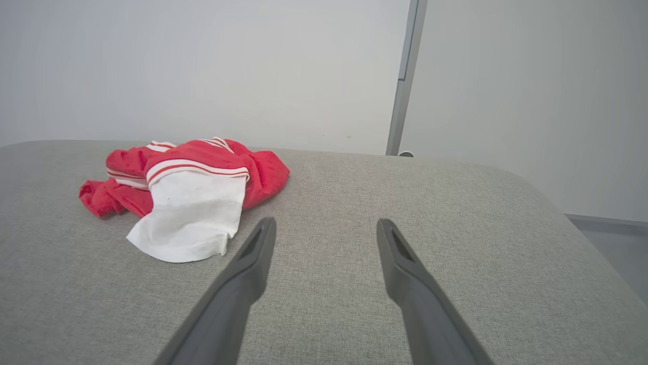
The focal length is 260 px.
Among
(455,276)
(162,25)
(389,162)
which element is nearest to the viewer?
(455,276)

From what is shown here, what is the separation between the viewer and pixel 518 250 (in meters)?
0.27

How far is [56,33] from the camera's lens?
22.12 inches

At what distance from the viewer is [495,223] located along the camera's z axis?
30.9cm

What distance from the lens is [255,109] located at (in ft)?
2.07

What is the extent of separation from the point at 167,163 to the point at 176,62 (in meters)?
0.47

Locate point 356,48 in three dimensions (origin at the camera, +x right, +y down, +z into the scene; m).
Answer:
(0.070, -0.288, 0.548)

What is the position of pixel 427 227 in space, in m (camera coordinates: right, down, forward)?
(0.117, 0.052, 0.293)

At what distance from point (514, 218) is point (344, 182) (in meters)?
0.22

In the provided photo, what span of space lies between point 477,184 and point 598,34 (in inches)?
19.88

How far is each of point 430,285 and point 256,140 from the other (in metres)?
0.65

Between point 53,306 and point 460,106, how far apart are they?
756 millimetres

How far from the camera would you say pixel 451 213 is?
12.55 inches

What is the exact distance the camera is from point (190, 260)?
0.789ft

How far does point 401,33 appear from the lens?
52.8 centimetres

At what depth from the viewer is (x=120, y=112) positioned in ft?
2.15

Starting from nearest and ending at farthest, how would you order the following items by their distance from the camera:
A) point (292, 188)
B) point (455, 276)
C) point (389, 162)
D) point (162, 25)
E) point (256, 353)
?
1. point (256, 353)
2. point (455, 276)
3. point (292, 188)
4. point (389, 162)
5. point (162, 25)

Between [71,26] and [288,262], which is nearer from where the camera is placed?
[288,262]

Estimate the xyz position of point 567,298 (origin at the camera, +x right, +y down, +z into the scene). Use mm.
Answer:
(222, 106, 225)

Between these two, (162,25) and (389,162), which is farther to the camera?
(162,25)

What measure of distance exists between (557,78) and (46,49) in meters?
1.22

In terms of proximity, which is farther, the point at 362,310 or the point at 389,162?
the point at 389,162

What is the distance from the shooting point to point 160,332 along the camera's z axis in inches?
7.57
